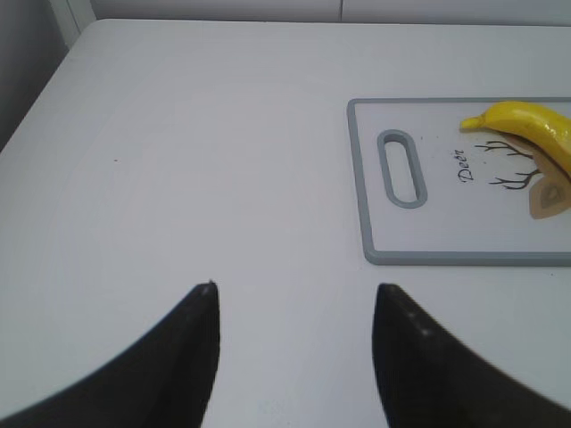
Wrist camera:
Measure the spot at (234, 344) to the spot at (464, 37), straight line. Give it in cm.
My estimate is 53.0 centimetres.
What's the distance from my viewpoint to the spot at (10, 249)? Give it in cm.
40.5 centimetres, roughly.
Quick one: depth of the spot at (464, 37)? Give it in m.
The camera is 0.623 metres from the spot at (464, 37).
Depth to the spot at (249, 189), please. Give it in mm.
Looks like 448 millimetres.
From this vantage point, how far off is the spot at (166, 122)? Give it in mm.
About 517 millimetres.
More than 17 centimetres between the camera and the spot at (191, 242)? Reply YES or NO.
YES.
